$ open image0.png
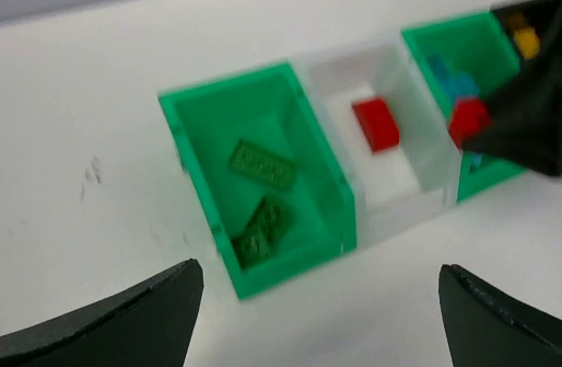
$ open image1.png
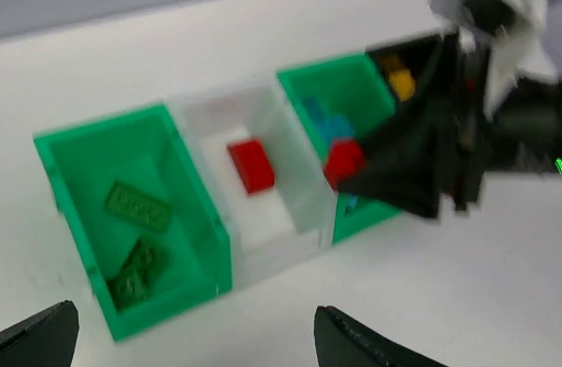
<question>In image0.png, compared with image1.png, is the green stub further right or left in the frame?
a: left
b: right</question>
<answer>b</answer>
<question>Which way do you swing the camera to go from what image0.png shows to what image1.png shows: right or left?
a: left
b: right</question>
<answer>b</answer>
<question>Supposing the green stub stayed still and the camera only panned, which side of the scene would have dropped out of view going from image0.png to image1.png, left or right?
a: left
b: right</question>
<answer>a</answer>
